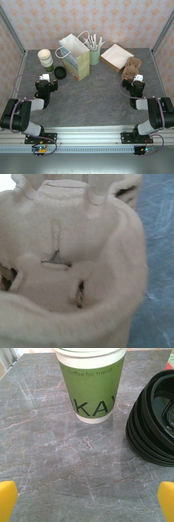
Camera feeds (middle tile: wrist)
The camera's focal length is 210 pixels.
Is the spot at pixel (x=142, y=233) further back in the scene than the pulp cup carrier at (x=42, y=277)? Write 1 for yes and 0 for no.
0
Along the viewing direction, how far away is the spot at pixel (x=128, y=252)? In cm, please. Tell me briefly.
The spot at pixel (x=128, y=252) has a depth from the camera of 9.8 cm.
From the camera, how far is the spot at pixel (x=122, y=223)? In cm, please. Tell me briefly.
The distance between the lens and the spot at pixel (x=122, y=223) is 11.5 cm.
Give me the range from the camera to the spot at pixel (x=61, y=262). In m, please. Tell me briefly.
Looking through the camera, the spot at pixel (x=61, y=262) is about 0.151 m away.
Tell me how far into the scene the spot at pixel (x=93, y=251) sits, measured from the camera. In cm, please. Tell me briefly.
The spot at pixel (x=93, y=251) has a depth from the camera of 14.2 cm.
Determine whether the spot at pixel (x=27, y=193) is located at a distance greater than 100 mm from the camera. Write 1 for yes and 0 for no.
1
